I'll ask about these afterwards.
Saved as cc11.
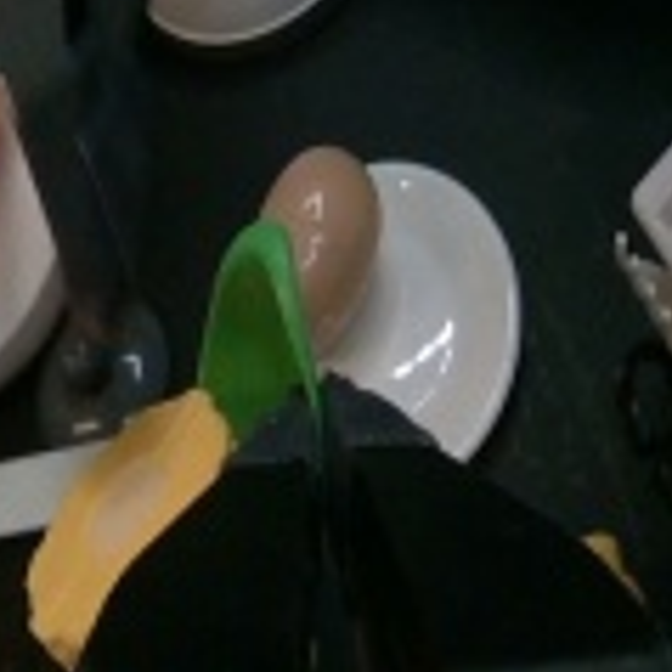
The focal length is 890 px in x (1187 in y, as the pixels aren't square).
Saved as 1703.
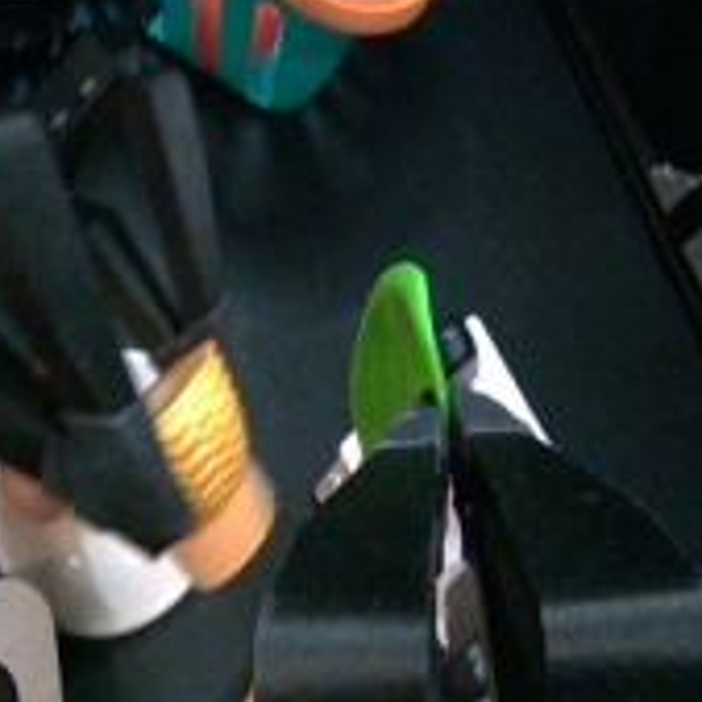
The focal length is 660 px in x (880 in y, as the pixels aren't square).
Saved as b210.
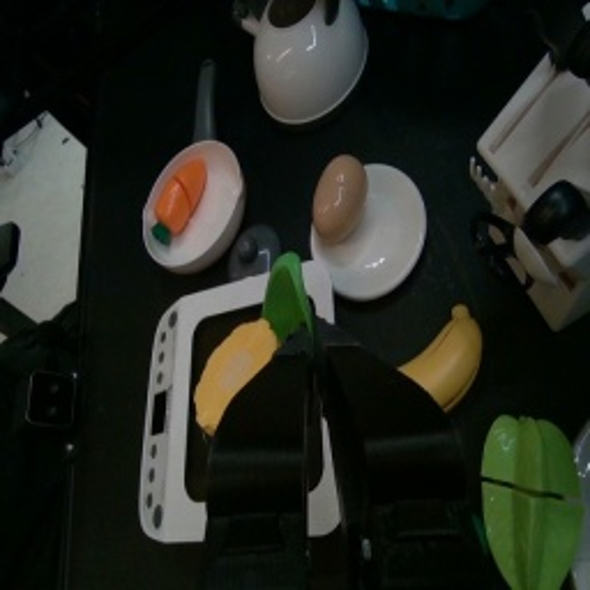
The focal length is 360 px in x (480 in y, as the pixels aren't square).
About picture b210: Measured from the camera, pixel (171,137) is 46.4 cm away.
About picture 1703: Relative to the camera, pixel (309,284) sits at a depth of 38.1 cm.
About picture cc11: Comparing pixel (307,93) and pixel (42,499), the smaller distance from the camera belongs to pixel (42,499).
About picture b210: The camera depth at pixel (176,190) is 38.3 cm.
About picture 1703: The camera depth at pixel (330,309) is 38.0 cm.
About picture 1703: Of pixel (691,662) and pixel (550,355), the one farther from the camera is pixel (550,355).
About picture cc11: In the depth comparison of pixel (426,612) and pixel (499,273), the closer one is pixel (426,612).
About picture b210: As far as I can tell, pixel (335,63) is 35.2 cm from the camera.
